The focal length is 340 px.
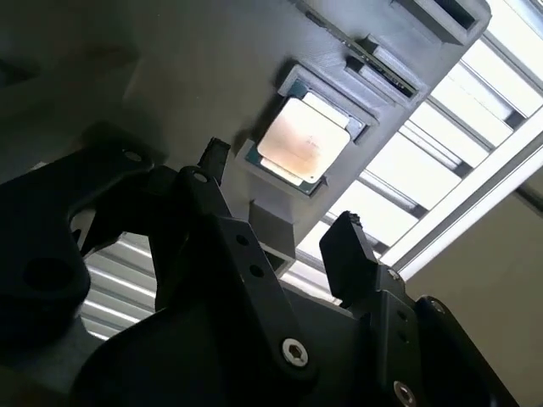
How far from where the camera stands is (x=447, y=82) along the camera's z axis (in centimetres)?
19.2

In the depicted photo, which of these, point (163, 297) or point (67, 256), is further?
point (163, 297)

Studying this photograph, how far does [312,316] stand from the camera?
8.3cm

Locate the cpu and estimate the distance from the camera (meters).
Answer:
[304, 142], 0.187 meters

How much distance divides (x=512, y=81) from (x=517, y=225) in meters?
0.41

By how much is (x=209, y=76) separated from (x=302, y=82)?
0.166 ft

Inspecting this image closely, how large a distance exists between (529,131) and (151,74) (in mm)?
229

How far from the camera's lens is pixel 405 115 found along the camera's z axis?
0.19 metres

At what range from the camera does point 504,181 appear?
225mm

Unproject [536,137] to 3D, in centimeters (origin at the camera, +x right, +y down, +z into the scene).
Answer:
(16.8, -4.1, 21.0)

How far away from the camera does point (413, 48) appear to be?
17.4cm

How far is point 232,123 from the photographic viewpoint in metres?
0.20

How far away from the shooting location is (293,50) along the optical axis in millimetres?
175

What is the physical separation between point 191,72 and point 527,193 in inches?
18.03

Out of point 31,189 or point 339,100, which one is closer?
point 31,189

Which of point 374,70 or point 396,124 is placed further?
point 396,124

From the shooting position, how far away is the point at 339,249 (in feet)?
0.47

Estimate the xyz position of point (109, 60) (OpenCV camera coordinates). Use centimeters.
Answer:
(-8.3, -7.3, 17.1)
